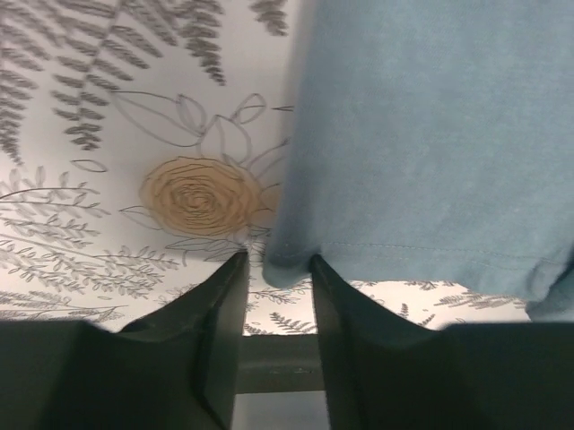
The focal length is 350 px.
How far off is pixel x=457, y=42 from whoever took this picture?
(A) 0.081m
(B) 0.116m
(A)
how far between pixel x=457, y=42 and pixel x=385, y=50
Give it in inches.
0.7in
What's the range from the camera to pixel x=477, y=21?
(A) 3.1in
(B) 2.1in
(A)
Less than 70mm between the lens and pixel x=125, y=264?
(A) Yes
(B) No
(B)
